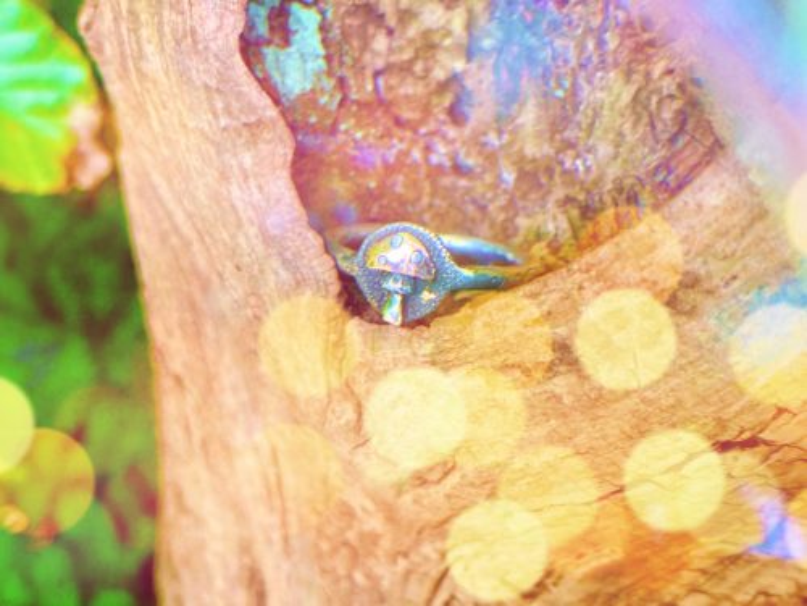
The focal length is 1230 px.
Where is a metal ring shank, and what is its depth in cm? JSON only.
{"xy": [452, 244], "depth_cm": 13.4}
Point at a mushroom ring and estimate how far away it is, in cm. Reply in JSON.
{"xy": [415, 265], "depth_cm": 12.5}
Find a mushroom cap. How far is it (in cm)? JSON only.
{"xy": [402, 256], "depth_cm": 12.6}
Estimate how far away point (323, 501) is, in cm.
14.0
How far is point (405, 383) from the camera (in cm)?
12.6
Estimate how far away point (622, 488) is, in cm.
12.6
